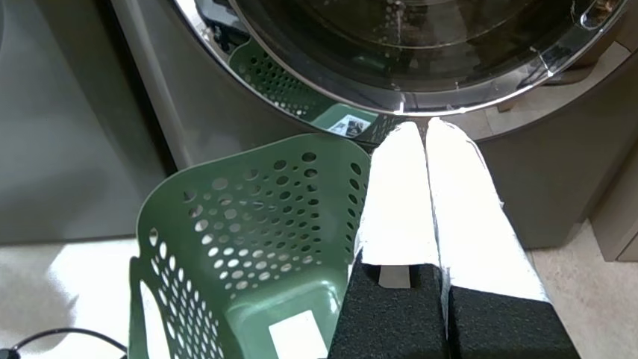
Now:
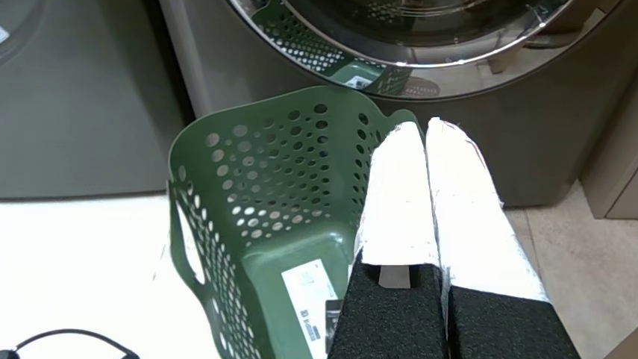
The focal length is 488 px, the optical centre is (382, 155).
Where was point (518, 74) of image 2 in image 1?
[529, 119]
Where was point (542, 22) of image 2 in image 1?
[550, 67]
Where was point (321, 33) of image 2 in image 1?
[305, 78]
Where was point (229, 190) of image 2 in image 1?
[209, 244]
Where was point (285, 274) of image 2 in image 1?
[272, 328]
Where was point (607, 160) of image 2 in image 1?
[620, 202]
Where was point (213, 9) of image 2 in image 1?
[187, 53]
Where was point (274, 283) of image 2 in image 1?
[260, 339]
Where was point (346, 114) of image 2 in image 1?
[337, 163]
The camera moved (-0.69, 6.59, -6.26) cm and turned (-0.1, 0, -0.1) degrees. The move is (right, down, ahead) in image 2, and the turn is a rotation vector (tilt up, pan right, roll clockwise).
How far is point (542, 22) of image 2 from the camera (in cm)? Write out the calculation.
Match in image 1: (550, 67)
Lens distortion: small
Without the rotation = (550, 67) rotated by (0.1, 0, 0.1) degrees = (550, 66)
Disparity in y = 66 − 22 = 44 px
Pixels from centre = 66 − 155 = -89 px
Depth = (focal length × move down − pixels from centre × move ahead) ÷ disparity = (488 × 6.59 − (-89) × (-6.26)) ÷ 44 = (3215.92 − 557.14) ÷ 44 = 2658.78 ÷ 44 = 60.4 cm
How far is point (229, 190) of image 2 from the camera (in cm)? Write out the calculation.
Match in image 1: (209, 244)
Lens distortion: small
Without the rotation = (209, 244) rotated by (0.1, 0, 0.1) degrees = (209, 243)
Disparity in y = 243 − 190 = 53 px
Pixels from centre = 243 − 155 = 88 px
Depth = (focal length × move down − pixels from centre × move ahead) ÷ disparity = (488 × 6.59 − 88 × (-6.26)) ÷ 53 = (3215.92 − (-550.88)) ÷ 53 = 3766.8 ÷ 53 = 71.1 cm
